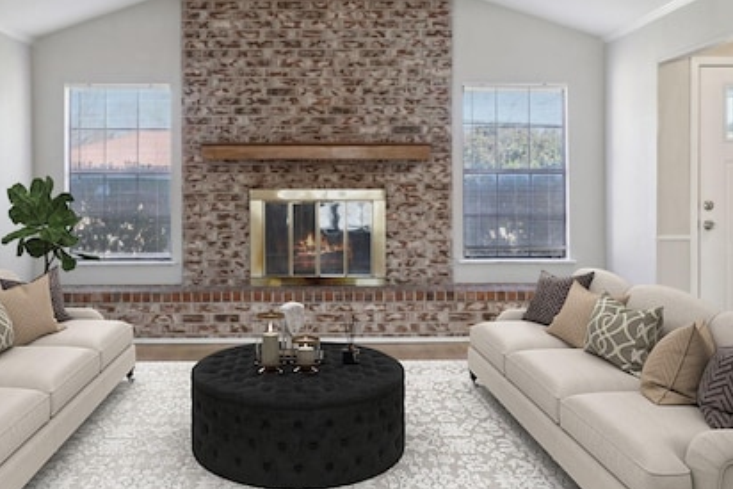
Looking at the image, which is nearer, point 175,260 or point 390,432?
point 390,432

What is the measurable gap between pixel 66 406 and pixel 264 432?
1.13 m

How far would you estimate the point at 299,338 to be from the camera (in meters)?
4.14

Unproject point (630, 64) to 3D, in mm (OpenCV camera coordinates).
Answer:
(2370, -1623, 6655)

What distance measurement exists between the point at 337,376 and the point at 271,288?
2.90 m

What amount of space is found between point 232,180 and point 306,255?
1.02 metres

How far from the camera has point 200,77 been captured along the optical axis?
685 centimetres

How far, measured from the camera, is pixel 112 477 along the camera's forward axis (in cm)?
356

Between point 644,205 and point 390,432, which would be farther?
point 644,205

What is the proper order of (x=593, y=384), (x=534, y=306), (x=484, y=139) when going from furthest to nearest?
1. (x=484, y=139)
2. (x=534, y=306)
3. (x=593, y=384)

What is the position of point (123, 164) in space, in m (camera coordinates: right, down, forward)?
(-2.41, -0.79, 7.08)

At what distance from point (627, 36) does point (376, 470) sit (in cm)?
492

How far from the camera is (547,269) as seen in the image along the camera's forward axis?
7.30 meters

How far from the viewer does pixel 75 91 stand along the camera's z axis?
700 centimetres

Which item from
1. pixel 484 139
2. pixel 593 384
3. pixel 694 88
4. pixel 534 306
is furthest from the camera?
pixel 484 139

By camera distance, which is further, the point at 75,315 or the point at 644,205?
the point at 644,205

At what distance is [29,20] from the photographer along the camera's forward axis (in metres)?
6.19

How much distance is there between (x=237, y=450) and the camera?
3.48 m

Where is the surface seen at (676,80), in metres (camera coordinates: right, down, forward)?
(2.55, -1.36, 6.14)

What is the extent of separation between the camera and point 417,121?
705 centimetres

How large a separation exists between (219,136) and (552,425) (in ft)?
14.5

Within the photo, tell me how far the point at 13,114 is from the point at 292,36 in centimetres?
268

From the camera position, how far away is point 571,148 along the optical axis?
7346 millimetres
